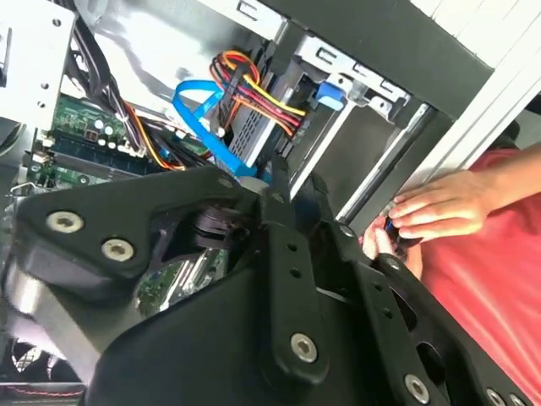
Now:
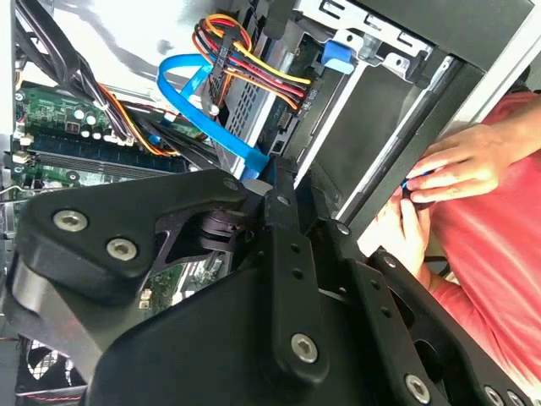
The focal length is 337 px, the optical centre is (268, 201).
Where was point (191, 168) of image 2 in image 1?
hidden
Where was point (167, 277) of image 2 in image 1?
[158, 286]
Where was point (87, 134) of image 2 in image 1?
[103, 142]
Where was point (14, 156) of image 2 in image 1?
[34, 156]
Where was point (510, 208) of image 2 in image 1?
[494, 256]
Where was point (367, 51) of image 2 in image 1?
[356, 93]
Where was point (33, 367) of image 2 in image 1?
[17, 359]
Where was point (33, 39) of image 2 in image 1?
[77, 56]
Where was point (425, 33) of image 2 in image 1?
[403, 83]
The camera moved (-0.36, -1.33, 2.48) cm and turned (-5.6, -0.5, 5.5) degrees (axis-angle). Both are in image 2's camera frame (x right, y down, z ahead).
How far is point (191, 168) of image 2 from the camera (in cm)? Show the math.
Match in image 1: hidden, so can't triangulate
Estimated depth ≈ 33.3 cm
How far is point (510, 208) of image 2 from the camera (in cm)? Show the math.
Match in image 1: (494, 256)
Lens distortion: small
Corrected for the turn = (494, 256) rotated by (5.6, 0.5, -5.5) degrees = (499, 201)
Parallax in x = 499 - 510 = -11 px
Pixels from centre = 499 - 268 = 231 px
Depth = (focal length * move right - pixels from centre * move ahead) / parallax = (337 * (-0.36) - 231 * 2.48) / (-11) = (-121.32 - 572.88) / (-11) = -694.2 / (-11) = 63.1 cm
